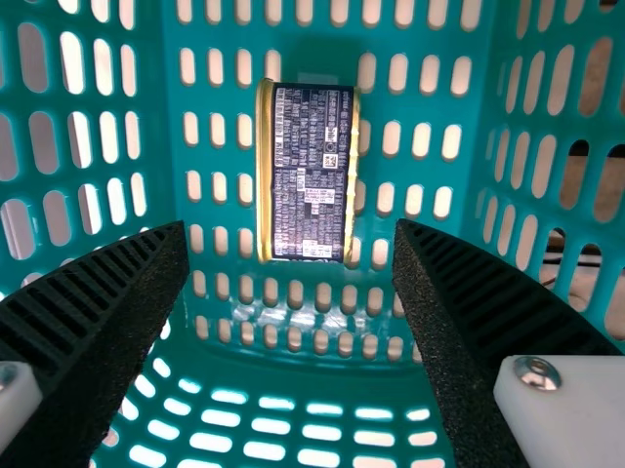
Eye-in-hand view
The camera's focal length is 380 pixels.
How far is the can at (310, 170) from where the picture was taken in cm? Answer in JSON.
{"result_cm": 19.0}
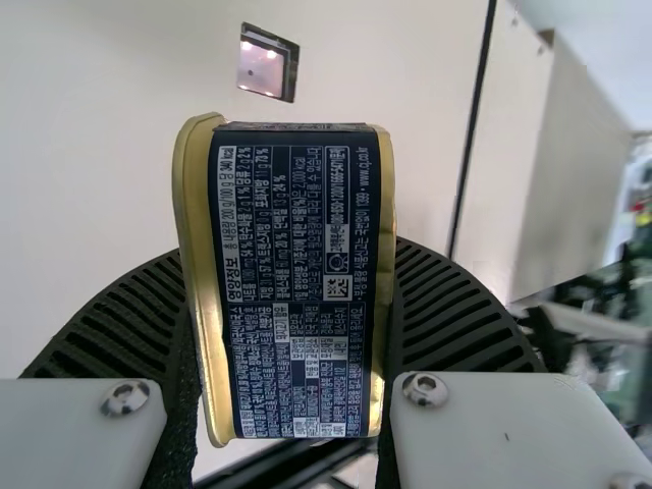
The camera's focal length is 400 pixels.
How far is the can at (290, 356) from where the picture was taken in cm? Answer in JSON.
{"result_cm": 10.2}
